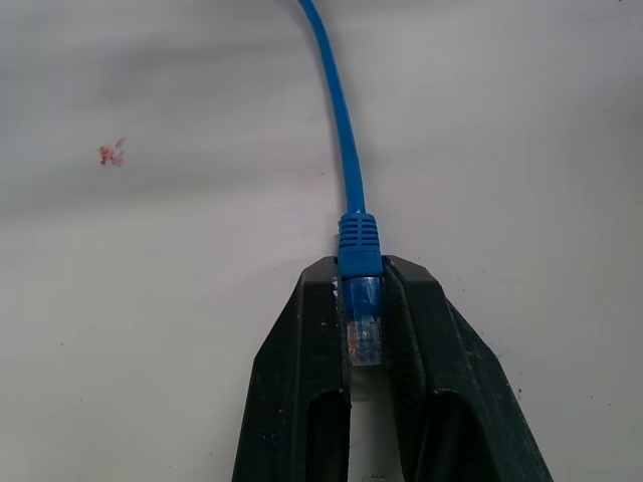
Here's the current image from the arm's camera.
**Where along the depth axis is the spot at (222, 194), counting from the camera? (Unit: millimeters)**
117

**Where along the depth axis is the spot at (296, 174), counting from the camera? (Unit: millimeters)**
118

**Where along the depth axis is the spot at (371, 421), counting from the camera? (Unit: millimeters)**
87

